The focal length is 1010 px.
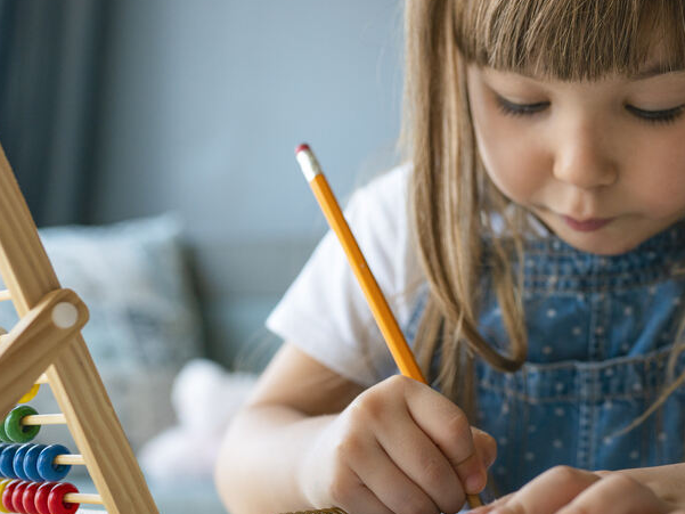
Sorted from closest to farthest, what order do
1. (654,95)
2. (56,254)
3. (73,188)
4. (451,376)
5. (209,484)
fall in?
1. (654,95)
2. (451,376)
3. (209,484)
4. (56,254)
5. (73,188)

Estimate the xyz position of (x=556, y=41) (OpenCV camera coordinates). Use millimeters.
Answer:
(148, -149, 690)

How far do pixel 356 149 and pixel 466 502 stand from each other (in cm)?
189

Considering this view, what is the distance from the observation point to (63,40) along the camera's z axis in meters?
2.81

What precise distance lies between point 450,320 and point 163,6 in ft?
7.09

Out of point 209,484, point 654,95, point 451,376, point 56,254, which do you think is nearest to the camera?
point 654,95

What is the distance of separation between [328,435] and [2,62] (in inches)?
89.2

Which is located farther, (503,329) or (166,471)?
(166,471)

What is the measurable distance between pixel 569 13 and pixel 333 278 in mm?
390

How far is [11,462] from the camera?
0.64 m

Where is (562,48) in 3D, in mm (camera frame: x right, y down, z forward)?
(152, -144, 688)

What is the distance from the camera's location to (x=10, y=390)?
50 centimetres

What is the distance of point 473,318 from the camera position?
0.91 m

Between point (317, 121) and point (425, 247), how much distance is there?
1.72 meters

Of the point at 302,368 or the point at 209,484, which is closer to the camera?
the point at 302,368

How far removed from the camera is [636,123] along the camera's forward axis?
719 mm

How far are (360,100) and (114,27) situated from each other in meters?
0.83

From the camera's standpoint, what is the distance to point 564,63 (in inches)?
27.2

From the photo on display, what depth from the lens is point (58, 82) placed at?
9.22 feet

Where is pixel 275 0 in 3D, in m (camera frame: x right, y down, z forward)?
(-0.18, -0.67, 2.66)

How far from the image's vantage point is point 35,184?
276 cm

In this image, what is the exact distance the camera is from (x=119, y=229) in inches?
97.7

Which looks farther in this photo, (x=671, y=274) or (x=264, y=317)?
(x=264, y=317)
